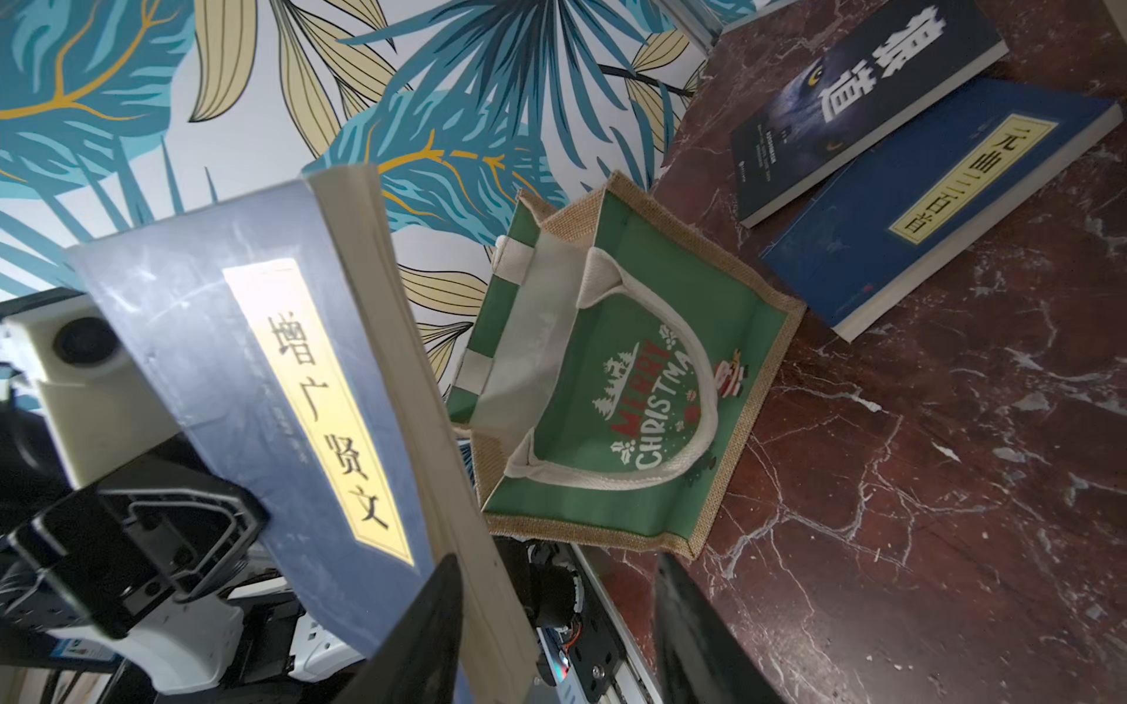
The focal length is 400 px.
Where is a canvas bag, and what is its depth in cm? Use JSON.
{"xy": [631, 335], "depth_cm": 31.5}
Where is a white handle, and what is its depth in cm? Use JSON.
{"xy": [604, 277], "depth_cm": 26.4}
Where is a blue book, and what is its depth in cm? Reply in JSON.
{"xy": [929, 189], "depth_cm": 30.5}
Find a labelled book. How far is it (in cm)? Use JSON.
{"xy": [921, 45], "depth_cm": 33.3}
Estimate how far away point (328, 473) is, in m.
0.128
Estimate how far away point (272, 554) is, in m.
0.183
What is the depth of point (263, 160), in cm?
49.8
